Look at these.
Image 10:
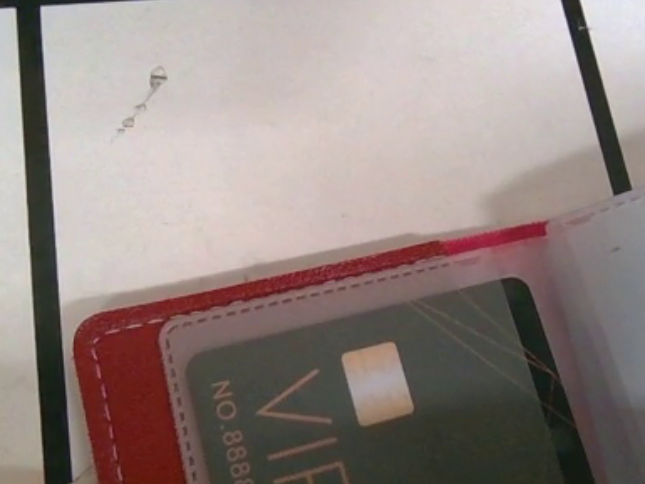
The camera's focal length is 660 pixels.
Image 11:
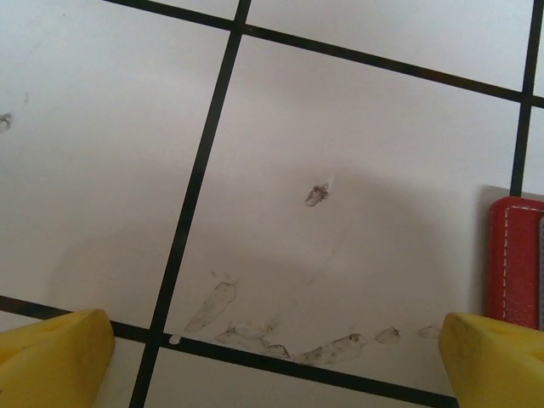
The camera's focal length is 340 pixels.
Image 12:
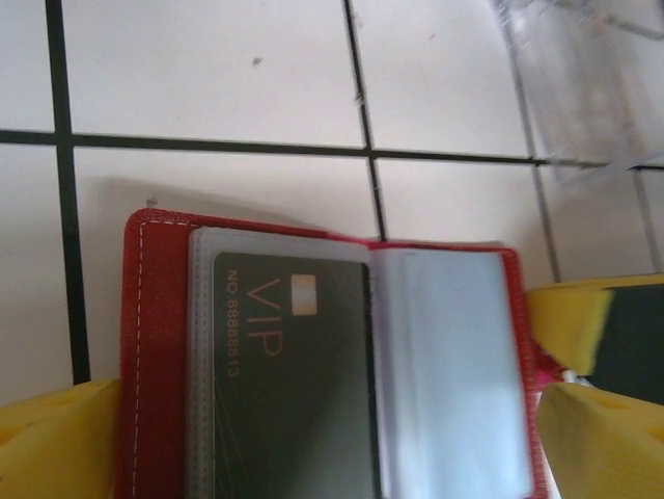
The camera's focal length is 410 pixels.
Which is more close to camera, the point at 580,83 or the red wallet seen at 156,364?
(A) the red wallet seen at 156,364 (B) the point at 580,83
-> (A)
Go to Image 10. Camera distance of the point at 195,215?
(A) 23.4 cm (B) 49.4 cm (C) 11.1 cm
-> (C)
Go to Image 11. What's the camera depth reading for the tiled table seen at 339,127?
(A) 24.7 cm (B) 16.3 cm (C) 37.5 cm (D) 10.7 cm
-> (D)
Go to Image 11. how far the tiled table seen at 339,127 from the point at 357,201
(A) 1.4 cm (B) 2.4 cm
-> (B)
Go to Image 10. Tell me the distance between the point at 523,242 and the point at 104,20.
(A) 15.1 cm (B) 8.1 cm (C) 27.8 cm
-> (B)
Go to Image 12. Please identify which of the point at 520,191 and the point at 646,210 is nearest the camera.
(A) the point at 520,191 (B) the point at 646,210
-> (A)
